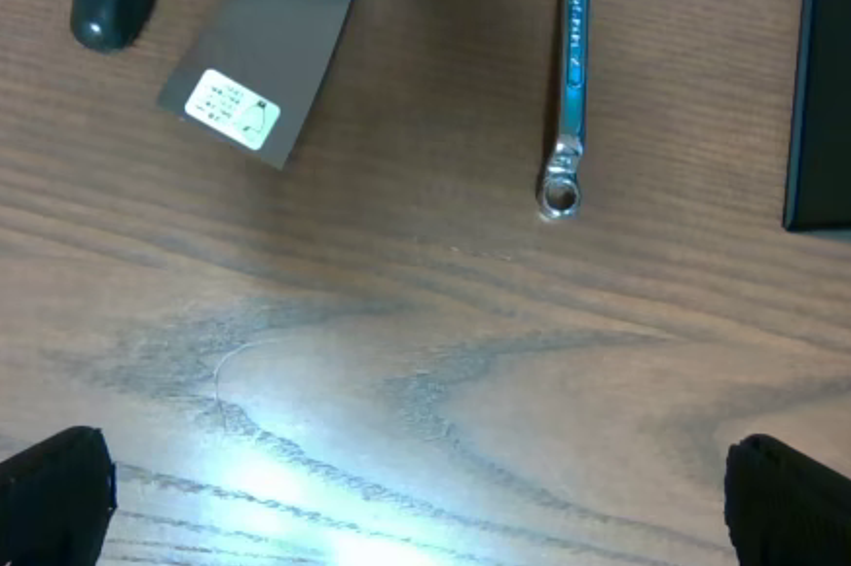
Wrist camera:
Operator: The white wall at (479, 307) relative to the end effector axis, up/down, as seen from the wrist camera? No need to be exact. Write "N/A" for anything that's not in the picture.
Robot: N/A
Operator: Must the end effector translate rightward to align with the wrench at (575, 51)? True or false? Write "N/A" for anything that's not in the picture.
Robot: True
